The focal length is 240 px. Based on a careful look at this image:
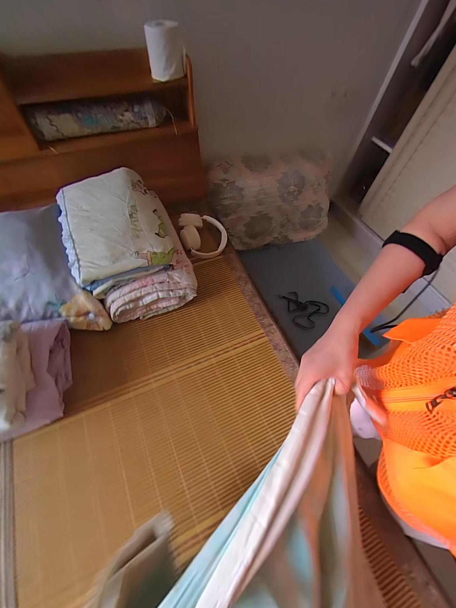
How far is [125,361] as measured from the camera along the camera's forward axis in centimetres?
67.6

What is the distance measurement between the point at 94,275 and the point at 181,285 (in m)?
0.23

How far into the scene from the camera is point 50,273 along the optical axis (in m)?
0.63

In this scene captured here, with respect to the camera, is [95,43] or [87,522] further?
[95,43]

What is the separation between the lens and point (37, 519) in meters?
0.49

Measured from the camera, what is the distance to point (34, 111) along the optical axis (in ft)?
2.14

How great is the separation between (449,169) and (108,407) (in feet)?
5.88

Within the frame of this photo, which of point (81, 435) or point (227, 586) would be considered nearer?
point (227, 586)

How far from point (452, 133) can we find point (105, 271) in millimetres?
1615

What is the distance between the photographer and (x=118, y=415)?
1.991ft

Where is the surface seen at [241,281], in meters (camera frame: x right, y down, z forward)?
(0.046, -0.078, 0.847)

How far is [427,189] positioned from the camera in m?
1.31

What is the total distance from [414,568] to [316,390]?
0.52 meters

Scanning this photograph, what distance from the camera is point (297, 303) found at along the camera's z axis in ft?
3.96

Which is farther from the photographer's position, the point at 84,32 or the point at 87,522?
the point at 84,32

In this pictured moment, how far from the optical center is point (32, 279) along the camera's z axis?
2.043 ft

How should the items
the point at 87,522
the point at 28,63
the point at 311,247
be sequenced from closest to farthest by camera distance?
the point at 87,522 < the point at 28,63 < the point at 311,247

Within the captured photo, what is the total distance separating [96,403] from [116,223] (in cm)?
48.7

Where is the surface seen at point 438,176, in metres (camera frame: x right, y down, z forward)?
(1.083, -0.652, 1.248)

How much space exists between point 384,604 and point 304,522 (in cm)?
35.8

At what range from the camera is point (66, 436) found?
56.9 centimetres

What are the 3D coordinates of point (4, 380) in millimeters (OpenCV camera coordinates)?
(-449, 154, 488)

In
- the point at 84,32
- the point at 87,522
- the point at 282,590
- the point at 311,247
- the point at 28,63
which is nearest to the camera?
the point at 282,590
